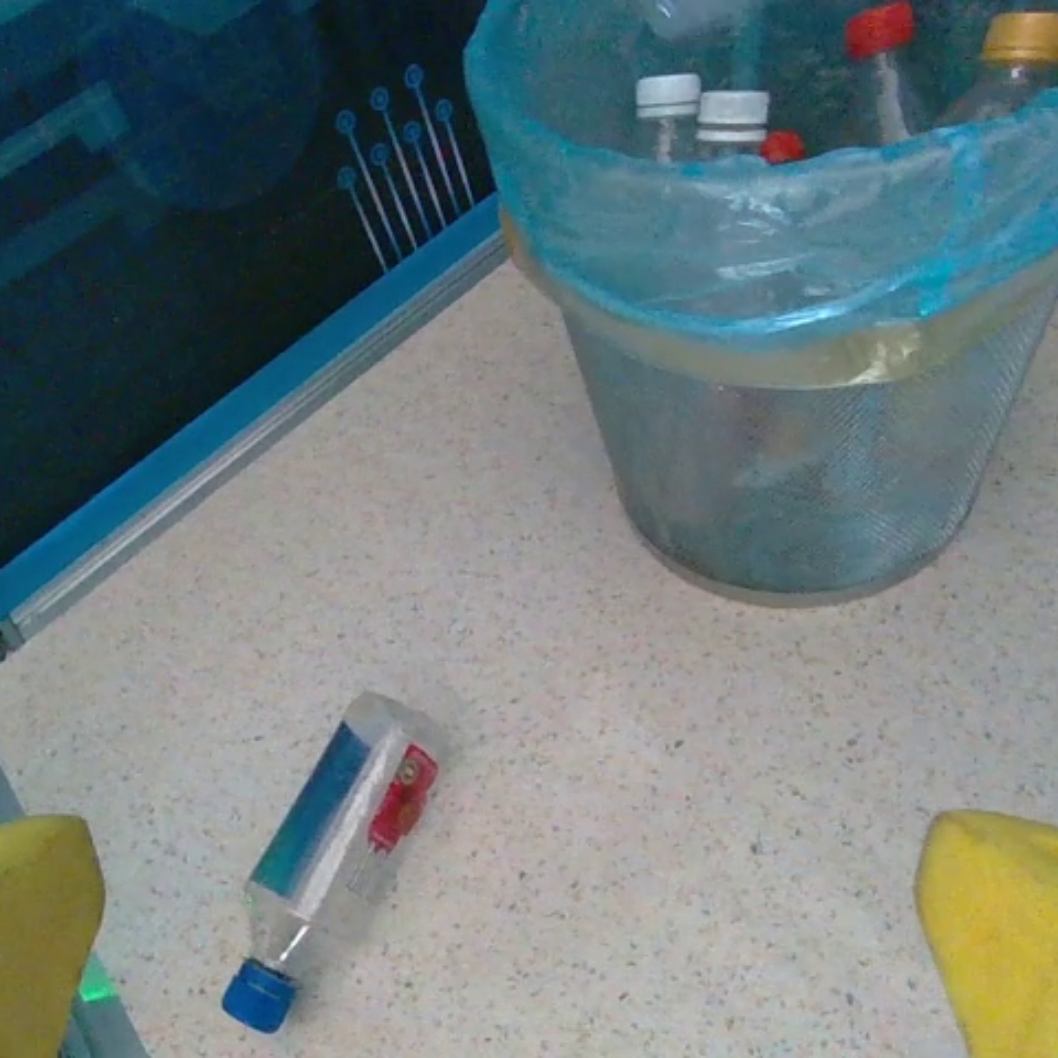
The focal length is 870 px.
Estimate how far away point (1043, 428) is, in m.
0.51
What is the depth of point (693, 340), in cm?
32.1
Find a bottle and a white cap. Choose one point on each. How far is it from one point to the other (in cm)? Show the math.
Bottle: pixel (316, 887), depth ≈ 40.3 cm
White cap: pixel (732, 115), depth ≈ 38.2 cm
Offset across the image ≈ 40.0 cm
Depth offset = 40.3 − 38.2 = 2.1 cm
Total distance = √(offset across the image² + depth offset²) = √(40.0² + 2.1²) = 40.1 cm
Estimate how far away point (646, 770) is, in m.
0.45
